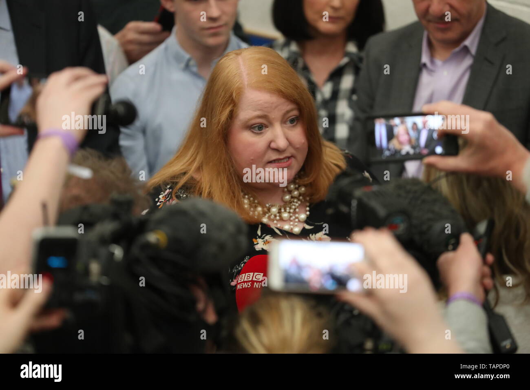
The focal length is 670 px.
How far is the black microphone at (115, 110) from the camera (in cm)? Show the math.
Opposite edges: (93, 104), (136, 119)
Real size across the line of sight ≈ 9.5 cm
Size in the image = sqrt((136 - 93)^2 + (119 - 104)^2) = 46 px
Depth = focal length * real size / size in the image = 670 * 9.5 / 46 = 138.4 cm
